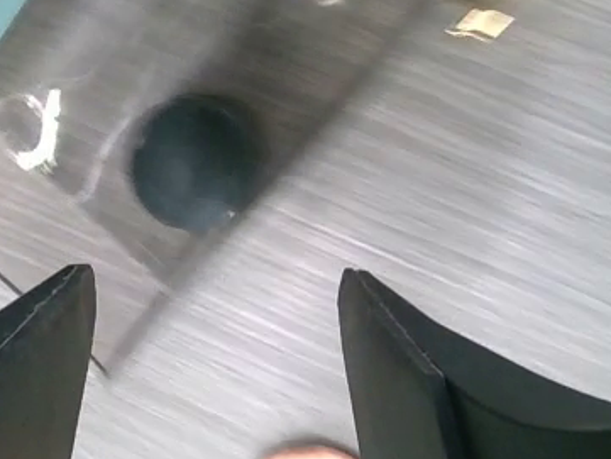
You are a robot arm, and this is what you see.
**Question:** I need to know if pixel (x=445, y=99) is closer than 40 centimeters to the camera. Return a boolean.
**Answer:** True

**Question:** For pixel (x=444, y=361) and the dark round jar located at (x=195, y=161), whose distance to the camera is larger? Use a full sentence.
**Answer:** Checking pixel (x=444, y=361) against the dark round jar located at (x=195, y=161), the farther from the camera turns out to be the dark round jar located at (x=195, y=161).

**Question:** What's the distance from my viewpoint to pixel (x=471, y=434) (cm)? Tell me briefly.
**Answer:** The depth of pixel (x=471, y=434) is 7.4 centimeters.

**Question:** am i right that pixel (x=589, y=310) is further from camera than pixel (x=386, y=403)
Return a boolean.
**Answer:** True

